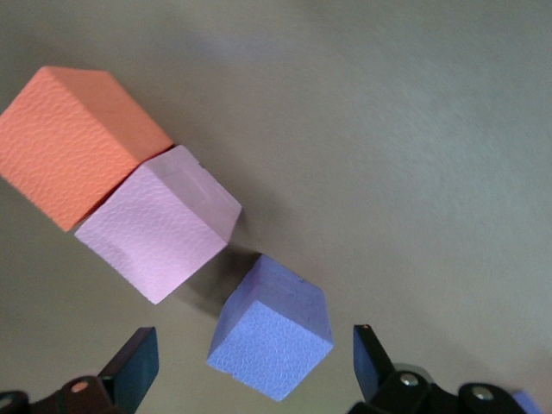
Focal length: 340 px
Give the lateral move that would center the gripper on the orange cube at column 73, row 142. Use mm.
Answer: Left: 89 millimetres
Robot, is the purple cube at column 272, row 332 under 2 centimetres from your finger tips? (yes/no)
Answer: No
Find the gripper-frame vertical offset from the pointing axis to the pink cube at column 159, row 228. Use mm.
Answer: Up: 48 millimetres
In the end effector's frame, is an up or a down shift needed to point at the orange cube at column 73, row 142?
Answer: Up
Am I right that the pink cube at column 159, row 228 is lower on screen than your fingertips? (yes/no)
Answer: No
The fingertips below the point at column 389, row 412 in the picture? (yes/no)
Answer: No
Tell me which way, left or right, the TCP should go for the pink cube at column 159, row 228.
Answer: Left
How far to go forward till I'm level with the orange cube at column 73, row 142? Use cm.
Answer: 0.9 centimetres
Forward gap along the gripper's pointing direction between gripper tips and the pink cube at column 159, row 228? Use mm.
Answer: 16 millimetres
